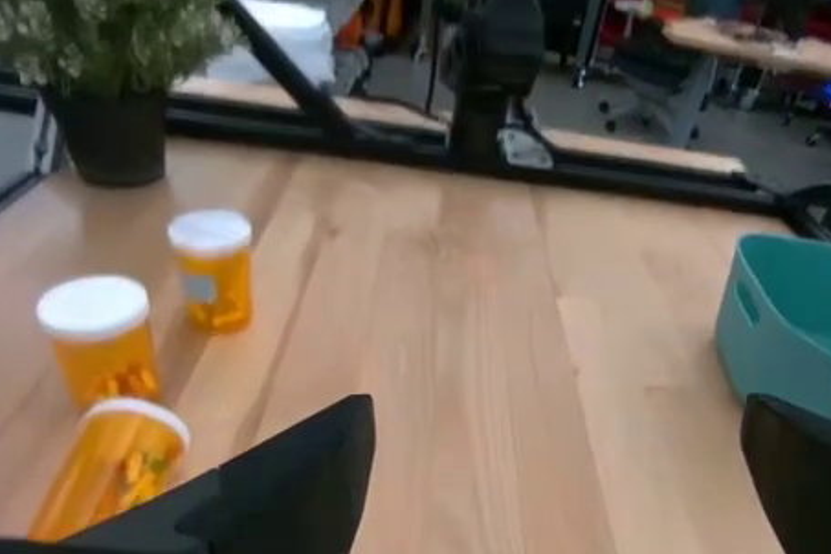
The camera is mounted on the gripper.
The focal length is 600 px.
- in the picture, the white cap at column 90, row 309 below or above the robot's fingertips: above
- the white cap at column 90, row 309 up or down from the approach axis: down
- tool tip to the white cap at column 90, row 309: 10.3 inches
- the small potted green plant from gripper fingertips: 17.0 inches
